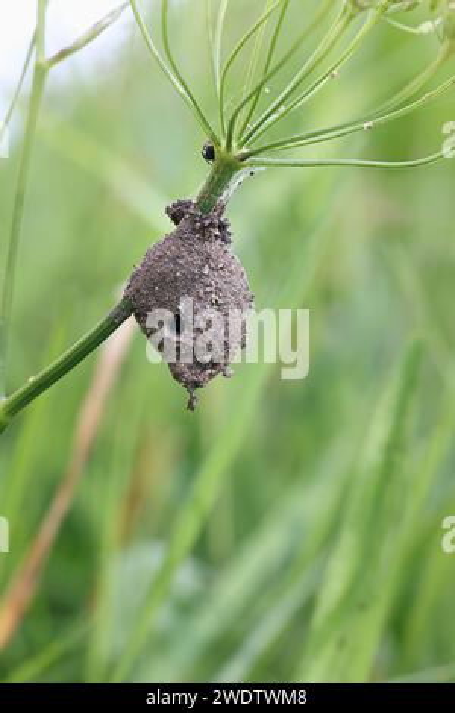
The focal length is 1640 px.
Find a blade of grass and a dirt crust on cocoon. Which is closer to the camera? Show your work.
Blade of grass: at (217, 464), depth ≈ 20.0 cm
Dirt crust on cocoon: at (194, 290), depth ≈ 12.0 cm
Compare the depths: 12.0 < 20.0
Answer: dirt crust on cocoon
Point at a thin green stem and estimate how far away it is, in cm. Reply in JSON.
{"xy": [343, 163], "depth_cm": 11.5}
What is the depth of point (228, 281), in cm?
12.0
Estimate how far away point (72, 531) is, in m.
0.261
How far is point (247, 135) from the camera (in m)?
0.119
